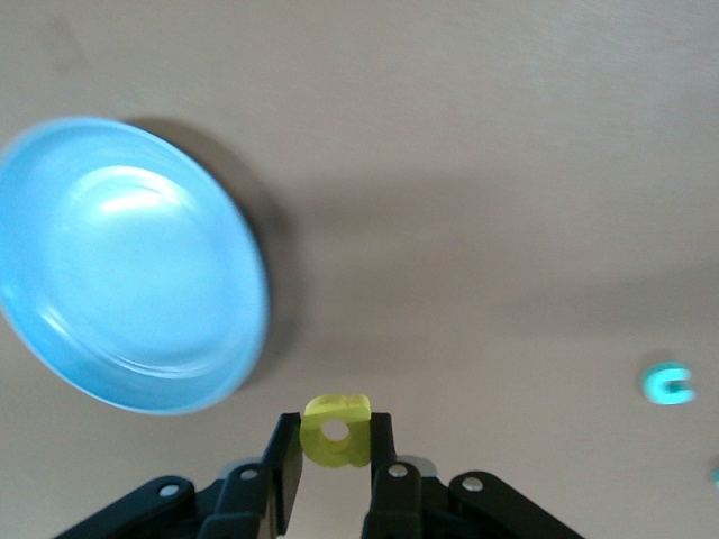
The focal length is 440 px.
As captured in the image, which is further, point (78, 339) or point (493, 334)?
point (78, 339)

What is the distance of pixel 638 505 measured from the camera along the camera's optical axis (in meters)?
0.289

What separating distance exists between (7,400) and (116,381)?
13.2cm

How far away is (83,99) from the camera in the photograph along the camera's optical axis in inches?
10.43

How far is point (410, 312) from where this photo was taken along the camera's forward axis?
273 mm

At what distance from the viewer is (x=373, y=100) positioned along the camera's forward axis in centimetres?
23.5

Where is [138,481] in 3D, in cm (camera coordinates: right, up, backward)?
(-19.2, -17.7, -37.0)

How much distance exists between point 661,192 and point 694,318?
7.7 cm

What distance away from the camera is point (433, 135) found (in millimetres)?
236

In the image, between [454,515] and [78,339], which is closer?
[454,515]

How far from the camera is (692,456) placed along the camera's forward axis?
0.270 m

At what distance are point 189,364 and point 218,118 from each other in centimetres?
16.9

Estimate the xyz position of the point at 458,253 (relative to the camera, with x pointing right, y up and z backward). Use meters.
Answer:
(0.056, 0.012, -0.255)

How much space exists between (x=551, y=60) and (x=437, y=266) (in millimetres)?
122

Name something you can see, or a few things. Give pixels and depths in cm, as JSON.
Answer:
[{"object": "blue plate", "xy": [136, 264], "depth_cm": 29.3}]

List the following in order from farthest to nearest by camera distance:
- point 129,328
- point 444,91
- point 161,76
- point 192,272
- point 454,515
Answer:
point 129,328
point 192,272
point 161,76
point 444,91
point 454,515

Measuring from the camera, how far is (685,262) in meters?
0.234

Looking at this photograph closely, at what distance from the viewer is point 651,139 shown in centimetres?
21.8
